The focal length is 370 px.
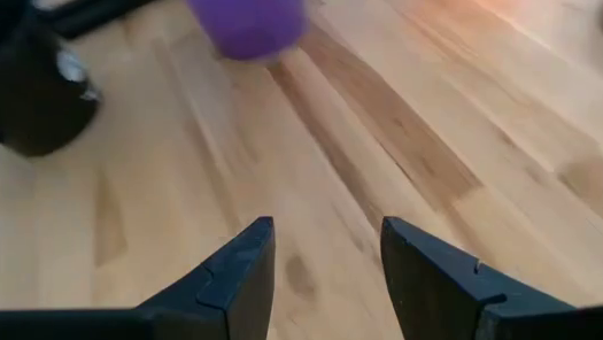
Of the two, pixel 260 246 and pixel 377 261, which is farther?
pixel 377 261

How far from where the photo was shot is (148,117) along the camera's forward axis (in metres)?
0.391

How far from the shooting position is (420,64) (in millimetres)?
354

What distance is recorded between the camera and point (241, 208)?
0.310 metres

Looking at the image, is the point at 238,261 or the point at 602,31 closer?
the point at 238,261

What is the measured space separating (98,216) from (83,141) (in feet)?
0.339

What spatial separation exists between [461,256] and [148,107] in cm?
38.7

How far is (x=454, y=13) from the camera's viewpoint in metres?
0.382

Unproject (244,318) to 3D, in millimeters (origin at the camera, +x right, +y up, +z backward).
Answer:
(-10, -27, -68)

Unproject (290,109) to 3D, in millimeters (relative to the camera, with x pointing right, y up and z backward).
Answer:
(-11, 58, -358)

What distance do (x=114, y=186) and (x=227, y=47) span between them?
0.598 ft

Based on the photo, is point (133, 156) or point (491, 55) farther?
point (133, 156)

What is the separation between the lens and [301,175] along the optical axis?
316 mm

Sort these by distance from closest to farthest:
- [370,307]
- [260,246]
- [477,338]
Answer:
[477,338] < [260,246] < [370,307]

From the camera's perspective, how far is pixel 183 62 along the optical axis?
0.429m

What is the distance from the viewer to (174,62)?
0.433 meters

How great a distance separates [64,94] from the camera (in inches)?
14.40

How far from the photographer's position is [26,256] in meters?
0.328

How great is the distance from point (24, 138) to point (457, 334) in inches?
16.89

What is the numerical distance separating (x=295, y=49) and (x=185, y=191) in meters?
0.190

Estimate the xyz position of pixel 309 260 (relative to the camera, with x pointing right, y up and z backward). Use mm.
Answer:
(6, -66, -275)

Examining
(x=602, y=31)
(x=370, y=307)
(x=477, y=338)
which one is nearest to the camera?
(x=477, y=338)

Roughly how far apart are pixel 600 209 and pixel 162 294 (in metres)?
0.296
